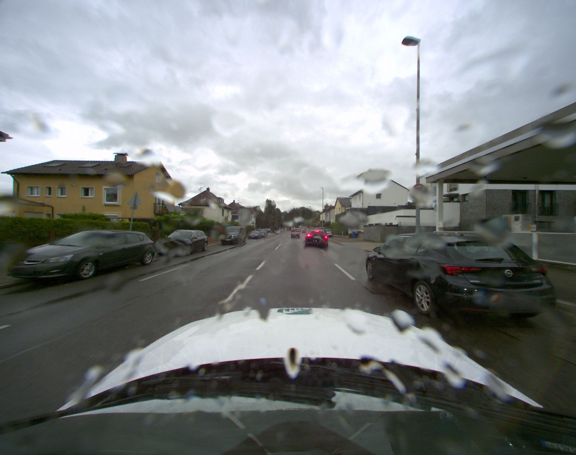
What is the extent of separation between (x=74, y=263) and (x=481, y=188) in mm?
27435

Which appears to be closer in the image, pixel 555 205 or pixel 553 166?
pixel 553 166

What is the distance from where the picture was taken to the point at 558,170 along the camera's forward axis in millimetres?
11666

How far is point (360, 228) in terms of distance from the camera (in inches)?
1383

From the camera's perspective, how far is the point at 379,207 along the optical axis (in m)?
35.5

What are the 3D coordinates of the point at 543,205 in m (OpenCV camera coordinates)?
(22.20, -1.78, 19.07)

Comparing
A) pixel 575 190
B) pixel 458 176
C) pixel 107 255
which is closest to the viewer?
pixel 107 255

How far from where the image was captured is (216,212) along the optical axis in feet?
149

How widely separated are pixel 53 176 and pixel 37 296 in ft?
83.1

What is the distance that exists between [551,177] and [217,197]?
48.1m

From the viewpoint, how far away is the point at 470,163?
35.2 ft

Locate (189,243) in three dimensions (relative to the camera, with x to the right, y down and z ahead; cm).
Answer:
(-606, 101, 1267)

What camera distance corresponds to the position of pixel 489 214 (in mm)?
18930

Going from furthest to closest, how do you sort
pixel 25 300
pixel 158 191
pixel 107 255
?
pixel 158 191 → pixel 107 255 → pixel 25 300

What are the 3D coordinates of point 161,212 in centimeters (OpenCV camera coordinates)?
(-1553, -160, 2566)

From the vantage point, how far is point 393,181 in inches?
1688

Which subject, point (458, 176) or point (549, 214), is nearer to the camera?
point (458, 176)

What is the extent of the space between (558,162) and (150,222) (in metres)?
24.9

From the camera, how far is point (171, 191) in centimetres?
2956

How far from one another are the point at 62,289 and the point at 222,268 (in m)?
4.45

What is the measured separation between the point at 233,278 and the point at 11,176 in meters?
30.9

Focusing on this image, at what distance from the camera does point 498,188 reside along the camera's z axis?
18906mm
